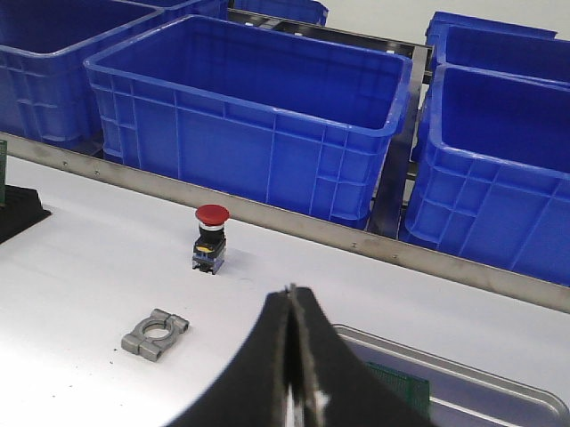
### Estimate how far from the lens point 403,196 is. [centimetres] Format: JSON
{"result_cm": 67.2}

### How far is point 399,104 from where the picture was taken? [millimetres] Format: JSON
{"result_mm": 587}

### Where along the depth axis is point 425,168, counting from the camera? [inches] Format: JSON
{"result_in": 21.5}

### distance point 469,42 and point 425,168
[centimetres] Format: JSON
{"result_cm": 61.4}

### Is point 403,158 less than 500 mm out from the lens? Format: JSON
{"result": false}

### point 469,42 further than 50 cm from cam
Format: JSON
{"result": true}

